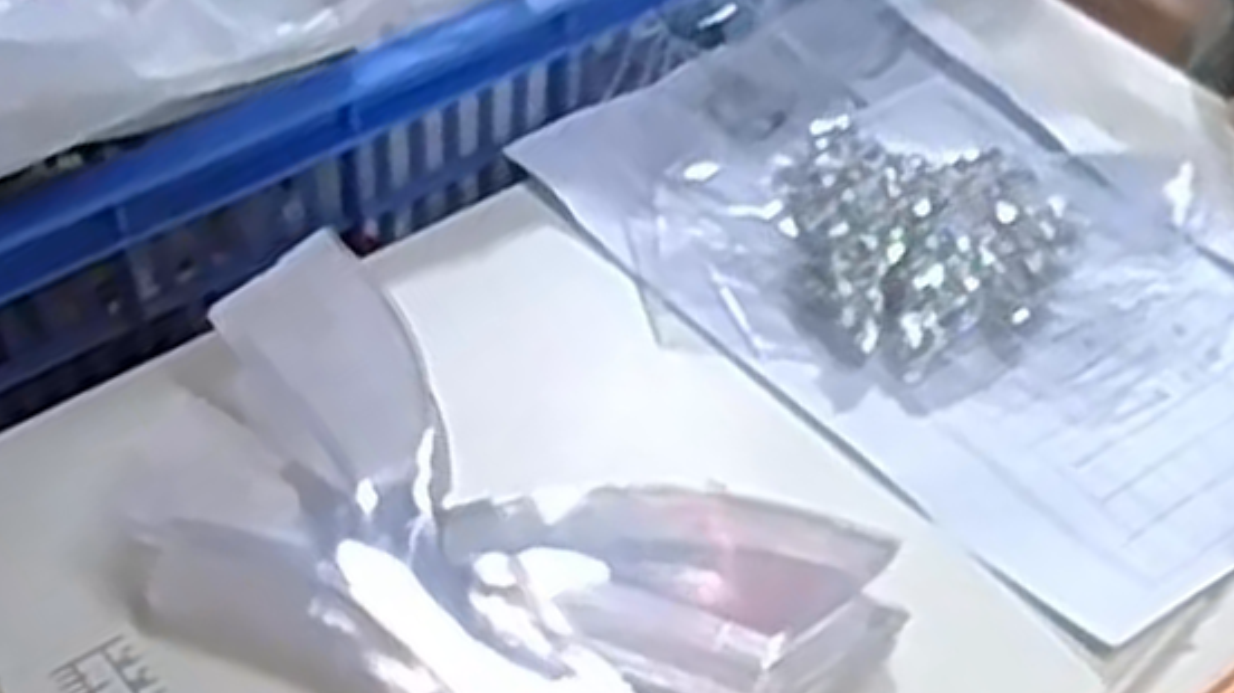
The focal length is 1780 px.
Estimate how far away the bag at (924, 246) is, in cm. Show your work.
Edges: (653, 202), (1191, 268)
Physical size ≈ 19.5 cm
Size in pixels = √((1191 − 653)² + (268 − 202)²) = 542 px
Depth = focal length × physical size / size in pixels = 1780 × 19.5 / 542 = 64.0 cm
